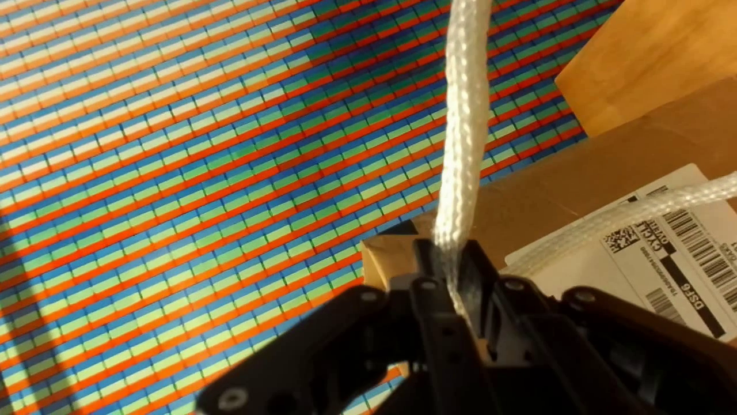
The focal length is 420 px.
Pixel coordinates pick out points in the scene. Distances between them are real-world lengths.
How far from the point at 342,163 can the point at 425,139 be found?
16.0 centimetres

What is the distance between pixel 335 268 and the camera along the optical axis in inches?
28.16

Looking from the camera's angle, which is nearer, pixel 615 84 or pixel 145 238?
pixel 615 84

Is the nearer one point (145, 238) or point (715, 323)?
point (715, 323)

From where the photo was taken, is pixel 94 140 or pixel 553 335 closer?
pixel 553 335

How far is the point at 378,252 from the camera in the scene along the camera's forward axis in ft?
0.909

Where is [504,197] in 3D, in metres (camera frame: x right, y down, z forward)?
(0.093, -0.009, 0.291)

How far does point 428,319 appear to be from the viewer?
10.4cm

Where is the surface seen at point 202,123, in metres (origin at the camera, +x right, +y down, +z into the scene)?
(-0.308, -0.158, 0.775)

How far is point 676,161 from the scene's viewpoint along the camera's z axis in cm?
30.2

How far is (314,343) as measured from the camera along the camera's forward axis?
0.100 meters

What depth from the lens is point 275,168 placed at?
757mm

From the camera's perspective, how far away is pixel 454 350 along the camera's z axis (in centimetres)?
9.1

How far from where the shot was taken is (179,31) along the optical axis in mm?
812

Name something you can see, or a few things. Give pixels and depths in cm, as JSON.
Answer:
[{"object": "box label", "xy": [651, 264], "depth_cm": 27.5}]

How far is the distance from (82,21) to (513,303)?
0.992 m

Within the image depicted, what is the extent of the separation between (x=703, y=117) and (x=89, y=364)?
0.861m

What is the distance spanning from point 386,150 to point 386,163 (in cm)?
2.6
